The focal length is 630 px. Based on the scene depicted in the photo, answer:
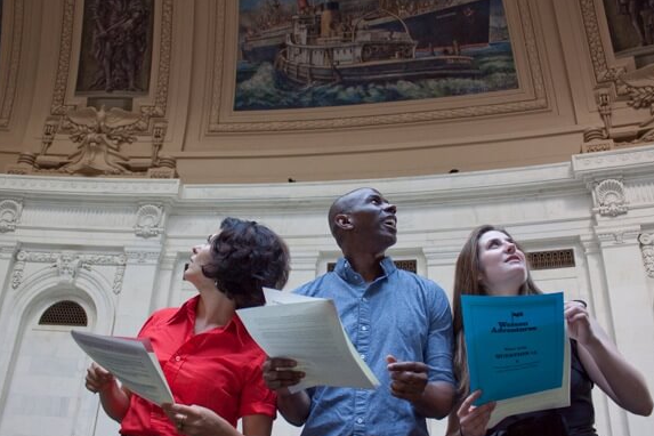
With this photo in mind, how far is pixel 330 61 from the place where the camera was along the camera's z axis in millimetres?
13062

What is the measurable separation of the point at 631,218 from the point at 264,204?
6037 mm

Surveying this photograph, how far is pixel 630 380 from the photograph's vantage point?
8.92 feet

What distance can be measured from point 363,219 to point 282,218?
26.1 feet

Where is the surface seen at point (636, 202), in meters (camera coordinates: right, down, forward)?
(4.79, -0.24, 9.60)

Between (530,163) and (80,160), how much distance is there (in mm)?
8681

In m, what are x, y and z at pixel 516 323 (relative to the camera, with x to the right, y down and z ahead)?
(0.72, 0.40, 2.37)

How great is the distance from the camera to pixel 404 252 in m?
10.5

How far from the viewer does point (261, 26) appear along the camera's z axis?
13455 mm

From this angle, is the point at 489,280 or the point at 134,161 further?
the point at 134,161

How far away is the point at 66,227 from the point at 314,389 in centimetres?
954

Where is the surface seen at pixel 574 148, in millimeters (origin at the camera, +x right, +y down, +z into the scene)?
(4431, -1235, 11129)

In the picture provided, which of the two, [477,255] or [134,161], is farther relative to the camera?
[134,161]

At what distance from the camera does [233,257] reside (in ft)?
10.1

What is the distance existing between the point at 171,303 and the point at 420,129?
225 inches

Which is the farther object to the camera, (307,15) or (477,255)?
(307,15)

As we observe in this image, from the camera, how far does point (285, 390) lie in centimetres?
279

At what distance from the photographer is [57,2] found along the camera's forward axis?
45.2ft

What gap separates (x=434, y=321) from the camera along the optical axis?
3.11 metres

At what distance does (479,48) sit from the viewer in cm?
1239

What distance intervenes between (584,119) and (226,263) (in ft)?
32.7
